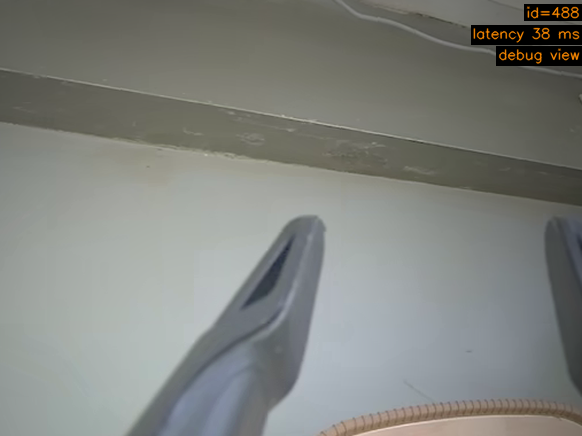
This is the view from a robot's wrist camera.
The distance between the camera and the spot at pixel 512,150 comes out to 71 cm.
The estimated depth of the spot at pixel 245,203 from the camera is 67 cm.
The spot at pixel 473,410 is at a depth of 41 cm.
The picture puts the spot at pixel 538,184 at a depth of 74 cm.
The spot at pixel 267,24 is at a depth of 79 cm.
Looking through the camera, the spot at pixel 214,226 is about 64 cm away.
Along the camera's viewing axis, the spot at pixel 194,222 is 64 cm out.
